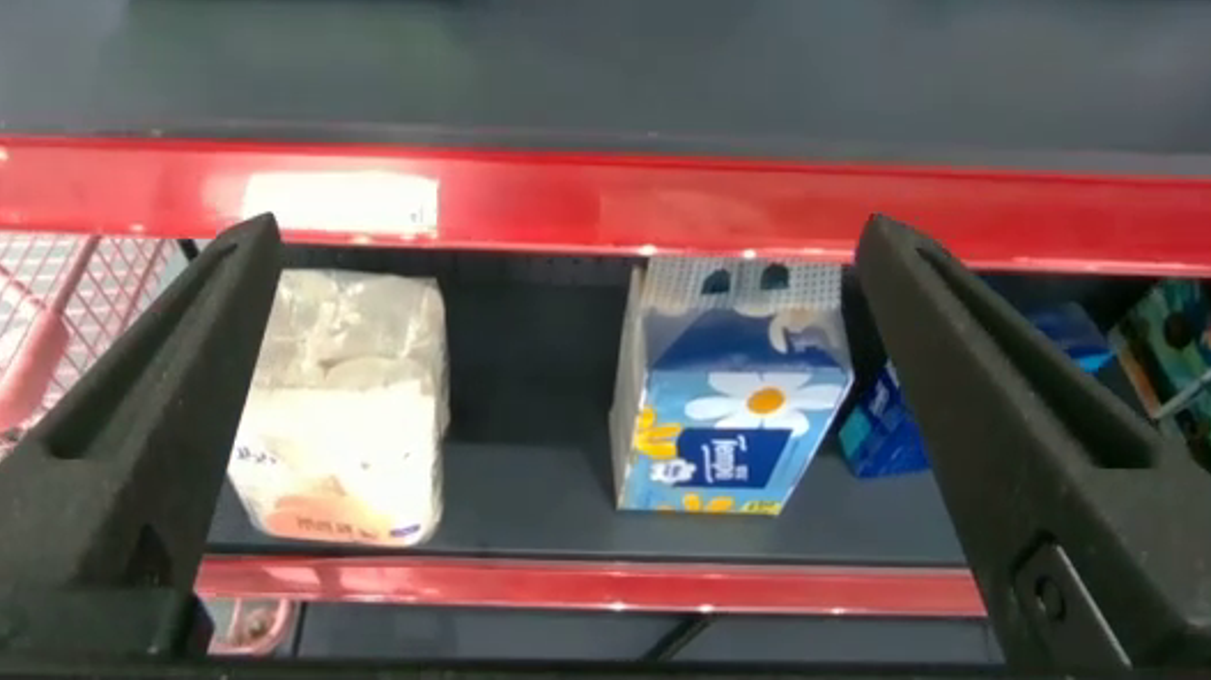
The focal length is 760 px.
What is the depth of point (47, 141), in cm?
29.3
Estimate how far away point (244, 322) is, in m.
0.111
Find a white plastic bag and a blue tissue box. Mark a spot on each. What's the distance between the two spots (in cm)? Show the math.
White plastic bag: at (338, 405), depth ~ 51.6 cm
Blue tissue box: at (741, 416), depth ~ 51.7 cm
Offset in the image plane ~ 27.5 cm
Depth offset = 51.7 - 51.6 = 0.1 cm
Total distance = sqrt(offset in the image plane**2 + depth offset**2) = sqrt(27.5**2 + 0.1**2) = 27.5 cm
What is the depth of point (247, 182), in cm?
29.2
